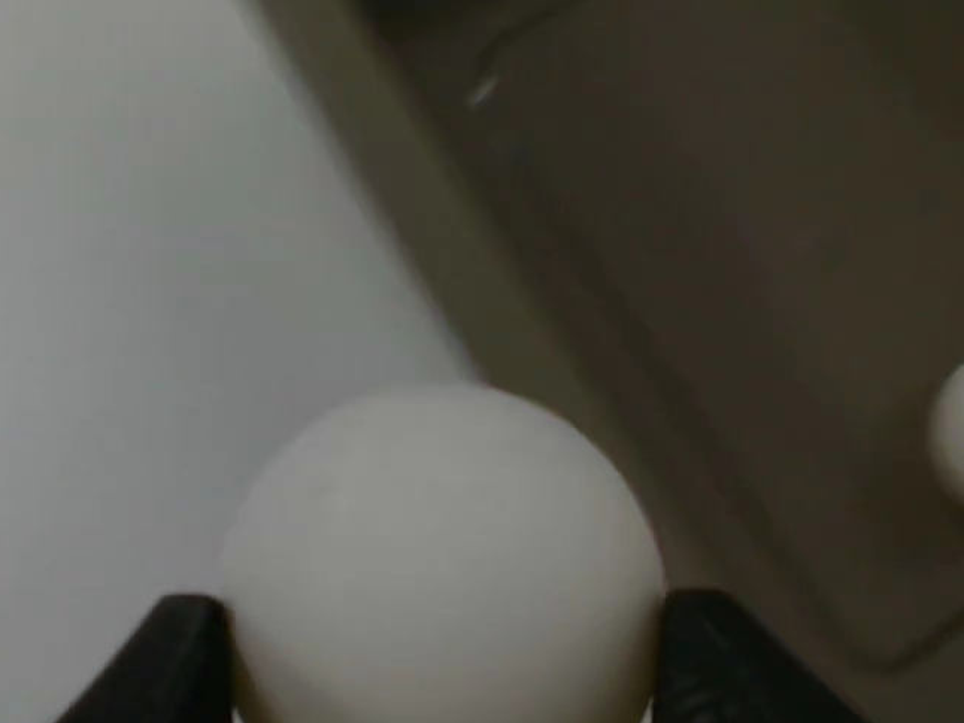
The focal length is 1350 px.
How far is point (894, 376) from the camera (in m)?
0.315
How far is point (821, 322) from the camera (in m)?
0.317
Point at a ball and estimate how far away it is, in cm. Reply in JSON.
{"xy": [443, 583], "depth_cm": 11.4}
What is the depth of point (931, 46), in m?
0.340
